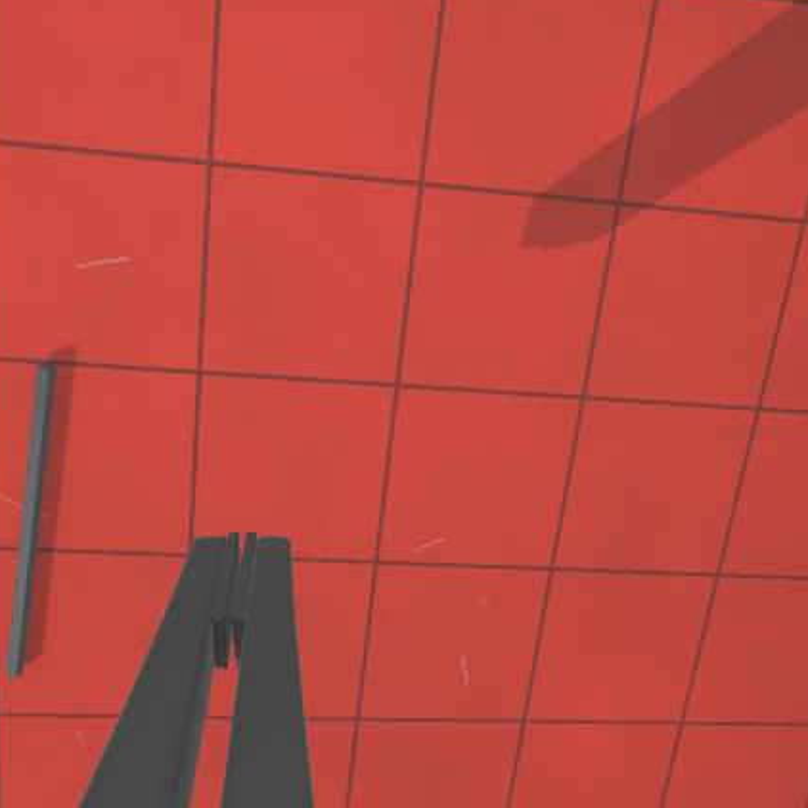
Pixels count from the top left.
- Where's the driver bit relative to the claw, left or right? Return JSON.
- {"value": "left"}
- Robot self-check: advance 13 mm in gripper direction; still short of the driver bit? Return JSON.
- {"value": true}
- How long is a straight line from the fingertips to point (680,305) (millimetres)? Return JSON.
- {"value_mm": 104}
